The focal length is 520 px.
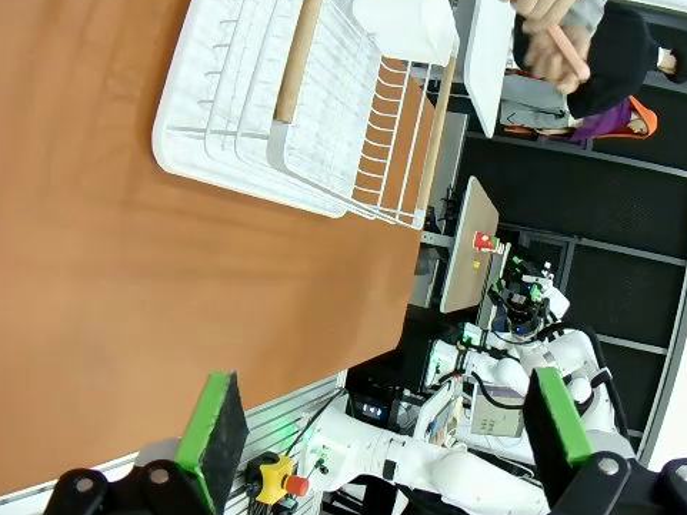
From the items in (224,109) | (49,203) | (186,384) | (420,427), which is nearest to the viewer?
(49,203)

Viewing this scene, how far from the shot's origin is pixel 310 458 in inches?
42.59

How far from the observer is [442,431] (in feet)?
8.578

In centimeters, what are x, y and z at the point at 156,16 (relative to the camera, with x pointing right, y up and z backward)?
(-15.9, 19.8, -38.0)

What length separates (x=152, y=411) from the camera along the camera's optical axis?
19.04 inches

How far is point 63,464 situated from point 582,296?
5068mm

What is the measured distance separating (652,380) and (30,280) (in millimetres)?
5321

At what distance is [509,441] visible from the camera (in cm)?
371.2

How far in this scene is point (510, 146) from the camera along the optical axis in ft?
16.662

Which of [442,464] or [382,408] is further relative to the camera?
[382,408]

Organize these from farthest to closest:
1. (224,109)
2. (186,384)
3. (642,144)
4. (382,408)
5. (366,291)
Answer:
(642,144), (382,408), (366,291), (186,384), (224,109)

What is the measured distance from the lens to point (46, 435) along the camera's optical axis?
36.1 centimetres

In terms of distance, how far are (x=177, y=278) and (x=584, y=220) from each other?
495.9cm

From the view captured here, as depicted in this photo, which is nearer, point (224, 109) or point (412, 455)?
point (224, 109)

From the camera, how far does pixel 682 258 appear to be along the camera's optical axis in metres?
4.260

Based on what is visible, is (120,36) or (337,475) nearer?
(120,36)

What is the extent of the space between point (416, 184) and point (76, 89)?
2.945ft

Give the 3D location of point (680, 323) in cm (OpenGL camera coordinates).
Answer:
(320.6, -66.0, -420.4)

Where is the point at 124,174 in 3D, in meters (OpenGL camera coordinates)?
(-0.180, 0.066, -0.397)

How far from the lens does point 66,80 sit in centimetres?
32.1

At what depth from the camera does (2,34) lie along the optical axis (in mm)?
261

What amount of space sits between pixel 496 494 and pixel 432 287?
231.9cm

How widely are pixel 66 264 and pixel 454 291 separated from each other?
2.063 m
